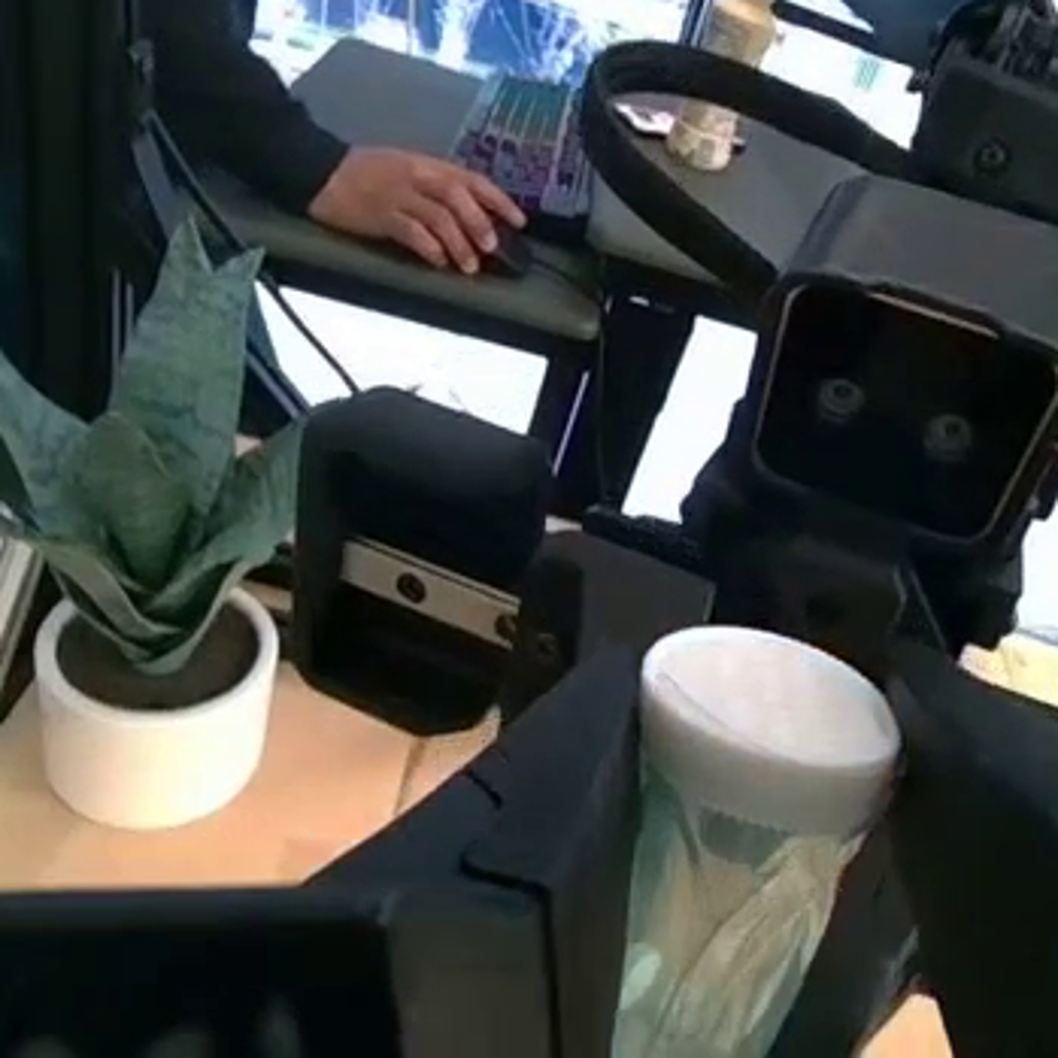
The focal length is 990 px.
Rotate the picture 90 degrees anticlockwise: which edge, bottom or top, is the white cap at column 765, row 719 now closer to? top
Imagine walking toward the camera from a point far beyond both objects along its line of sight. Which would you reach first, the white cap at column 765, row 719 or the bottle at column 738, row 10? the bottle
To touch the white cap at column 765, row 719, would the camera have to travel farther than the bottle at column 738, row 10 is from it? no
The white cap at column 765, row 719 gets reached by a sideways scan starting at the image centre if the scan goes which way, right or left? right
